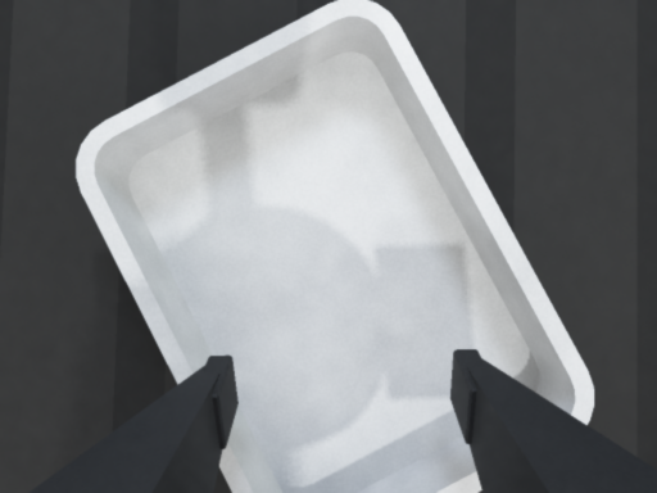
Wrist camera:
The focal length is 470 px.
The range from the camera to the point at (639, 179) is 16cm.
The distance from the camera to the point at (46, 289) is 16cm.
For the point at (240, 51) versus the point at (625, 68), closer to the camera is the point at (240, 51).
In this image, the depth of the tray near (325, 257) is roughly 16cm.
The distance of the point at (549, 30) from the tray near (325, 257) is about 11cm.
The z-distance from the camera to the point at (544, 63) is 16cm.
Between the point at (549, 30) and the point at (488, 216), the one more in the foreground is the point at (488, 216).
